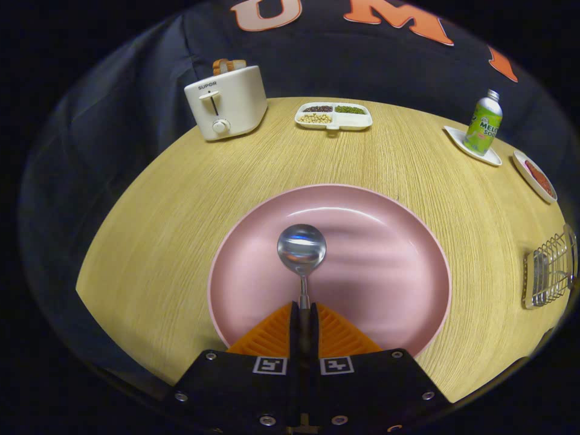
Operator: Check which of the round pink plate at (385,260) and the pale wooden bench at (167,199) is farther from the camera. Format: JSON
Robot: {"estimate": "pale wooden bench"}
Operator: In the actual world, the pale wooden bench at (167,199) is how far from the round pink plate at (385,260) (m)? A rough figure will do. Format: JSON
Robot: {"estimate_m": 0.33}
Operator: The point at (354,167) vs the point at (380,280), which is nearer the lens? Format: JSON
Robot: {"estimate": "point at (380,280)"}
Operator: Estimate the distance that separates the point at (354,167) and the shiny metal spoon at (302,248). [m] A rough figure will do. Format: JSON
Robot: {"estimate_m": 0.17}
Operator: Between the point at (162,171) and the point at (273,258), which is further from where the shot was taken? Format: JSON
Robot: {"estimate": "point at (162,171)"}
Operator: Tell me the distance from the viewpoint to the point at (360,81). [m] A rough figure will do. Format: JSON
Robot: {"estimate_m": 0.50}
